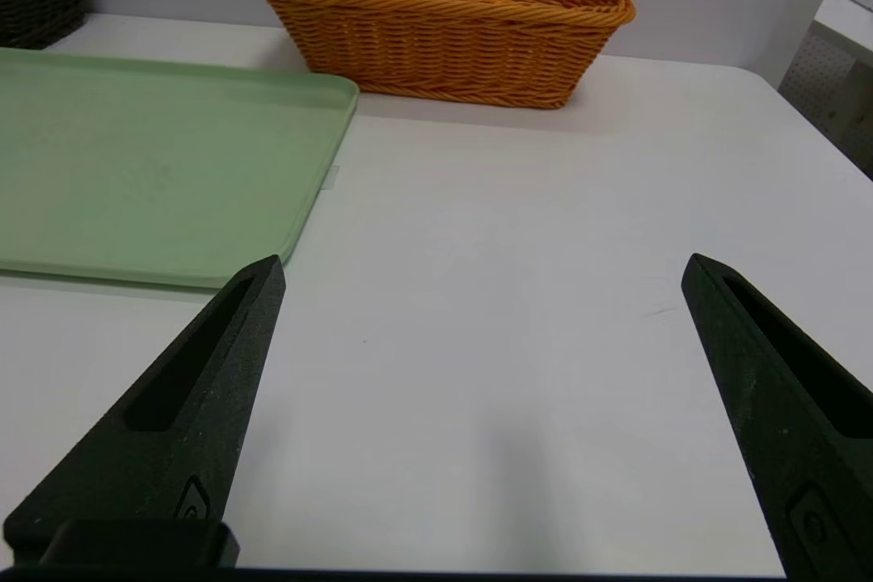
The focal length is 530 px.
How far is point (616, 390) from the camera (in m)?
0.233
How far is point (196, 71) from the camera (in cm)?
44.9
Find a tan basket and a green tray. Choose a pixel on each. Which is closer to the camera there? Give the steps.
Tan basket: pixel (477, 51), depth: about 40.9 cm
Green tray: pixel (111, 168), depth: about 34.2 cm
Compare the depths: 34.2 < 40.9
Closer to the camera: green tray
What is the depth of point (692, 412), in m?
0.227
